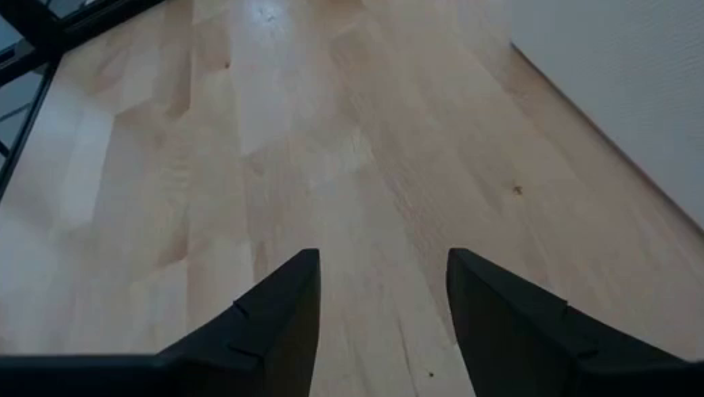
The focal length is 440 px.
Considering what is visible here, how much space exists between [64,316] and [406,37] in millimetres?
307

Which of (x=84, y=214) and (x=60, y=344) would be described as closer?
(x=60, y=344)

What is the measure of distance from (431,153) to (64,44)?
58.3cm

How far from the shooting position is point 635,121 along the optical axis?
0.643ft

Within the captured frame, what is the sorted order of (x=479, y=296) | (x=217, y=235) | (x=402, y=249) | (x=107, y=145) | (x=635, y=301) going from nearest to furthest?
1. (x=479, y=296)
2. (x=635, y=301)
3. (x=402, y=249)
4. (x=217, y=235)
5. (x=107, y=145)

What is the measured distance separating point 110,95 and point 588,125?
1.469 feet

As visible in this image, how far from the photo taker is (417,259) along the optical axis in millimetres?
217

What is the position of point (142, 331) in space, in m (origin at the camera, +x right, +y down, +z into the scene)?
(-0.119, 0.075, 0.247)

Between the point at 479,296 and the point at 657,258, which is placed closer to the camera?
the point at 479,296

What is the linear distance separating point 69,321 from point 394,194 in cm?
21.8

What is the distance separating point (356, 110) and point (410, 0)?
129 millimetres

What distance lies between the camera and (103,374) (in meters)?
0.035

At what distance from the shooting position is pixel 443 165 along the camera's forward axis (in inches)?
9.72

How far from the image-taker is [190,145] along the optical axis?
34.6 cm

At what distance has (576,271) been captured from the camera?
18.8 centimetres

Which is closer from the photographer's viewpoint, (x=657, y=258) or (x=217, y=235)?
(x=657, y=258)

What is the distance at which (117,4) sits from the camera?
57.8cm

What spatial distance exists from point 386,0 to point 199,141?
19.9 centimetres

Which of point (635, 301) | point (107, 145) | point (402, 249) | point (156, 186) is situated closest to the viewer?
point (635, 301)

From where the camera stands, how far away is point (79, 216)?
0.339 meters

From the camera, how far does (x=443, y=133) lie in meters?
0.262

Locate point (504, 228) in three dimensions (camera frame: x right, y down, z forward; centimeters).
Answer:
(7.2, 1.4, 21.1)

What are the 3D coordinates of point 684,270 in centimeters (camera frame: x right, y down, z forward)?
(13.0, 2.8, 17.4)
